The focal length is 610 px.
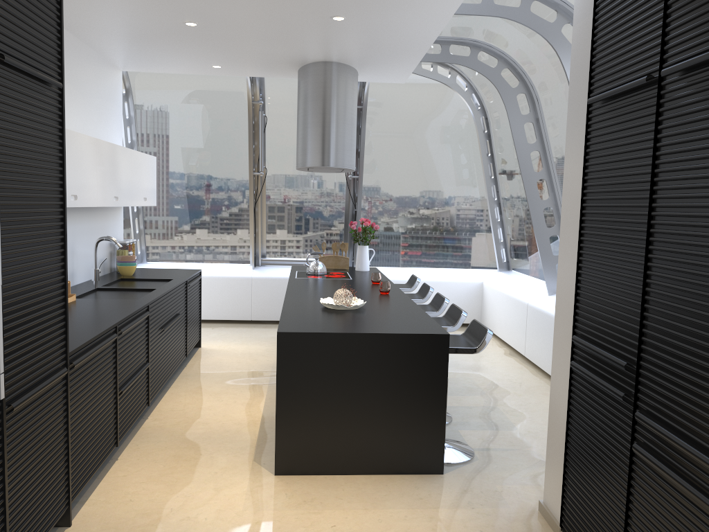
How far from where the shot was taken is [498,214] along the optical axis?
329 inches

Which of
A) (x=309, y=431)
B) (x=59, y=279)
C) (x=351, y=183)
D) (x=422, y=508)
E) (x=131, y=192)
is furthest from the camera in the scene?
(x=351, y=183)

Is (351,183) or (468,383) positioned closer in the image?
(468,383)

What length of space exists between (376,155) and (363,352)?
4850 mm

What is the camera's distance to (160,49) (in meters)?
5.40

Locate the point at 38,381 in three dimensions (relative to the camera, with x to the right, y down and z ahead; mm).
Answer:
(-1341, 489, 2606)

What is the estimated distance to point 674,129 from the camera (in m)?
2.12

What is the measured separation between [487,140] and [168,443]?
18.6ft

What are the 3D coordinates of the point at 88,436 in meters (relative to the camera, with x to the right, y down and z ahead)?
(-1.40, 0.90, 3.23)

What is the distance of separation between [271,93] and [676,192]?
615cm

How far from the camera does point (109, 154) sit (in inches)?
194

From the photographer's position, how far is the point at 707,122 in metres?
1.94

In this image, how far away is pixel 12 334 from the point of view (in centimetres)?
235

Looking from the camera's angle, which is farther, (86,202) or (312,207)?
(312,207)

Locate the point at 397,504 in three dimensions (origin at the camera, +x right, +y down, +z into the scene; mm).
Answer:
(228, 1280, 3294)

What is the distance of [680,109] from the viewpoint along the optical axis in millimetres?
2091

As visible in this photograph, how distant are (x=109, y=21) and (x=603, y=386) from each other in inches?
166

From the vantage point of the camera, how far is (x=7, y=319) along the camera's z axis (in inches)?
90.9

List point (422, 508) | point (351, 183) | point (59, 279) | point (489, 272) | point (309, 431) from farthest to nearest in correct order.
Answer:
point (489, 272) > point (351, 183) > point (309, 431) > point (422, 508) > point (59, 279)

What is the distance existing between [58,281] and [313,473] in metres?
1.80

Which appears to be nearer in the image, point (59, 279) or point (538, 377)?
point (59, 279)

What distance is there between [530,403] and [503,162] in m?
3.65

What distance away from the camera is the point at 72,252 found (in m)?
5.09
